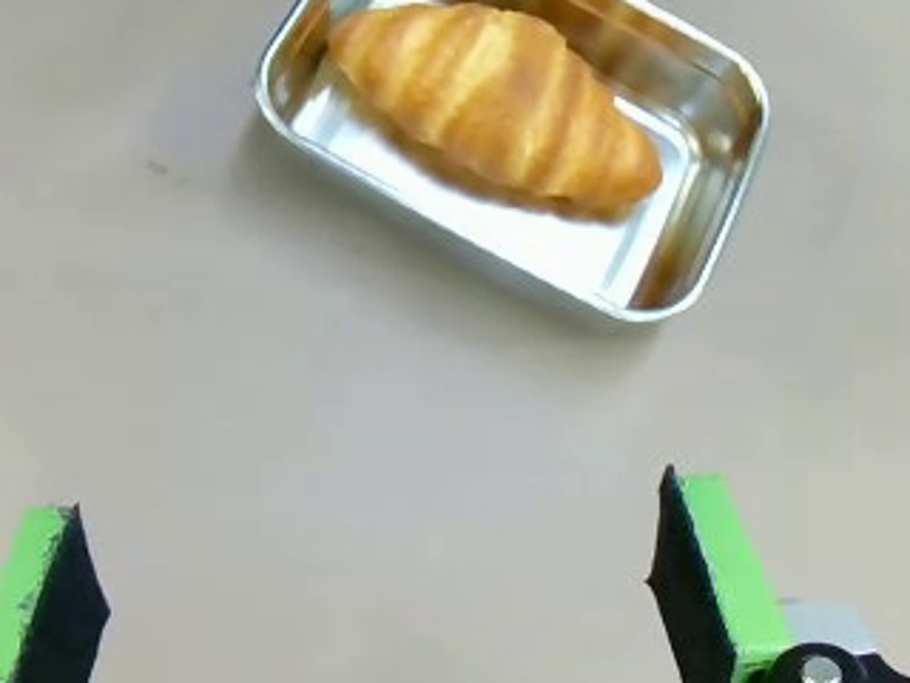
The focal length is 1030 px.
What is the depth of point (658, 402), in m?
0.402
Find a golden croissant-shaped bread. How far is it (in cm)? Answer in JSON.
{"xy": [476, 83], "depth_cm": 40.3}
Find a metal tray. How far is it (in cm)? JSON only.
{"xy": [641, 268], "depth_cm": 42.0}
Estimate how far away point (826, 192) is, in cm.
44.3
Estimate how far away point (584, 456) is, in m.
0.393
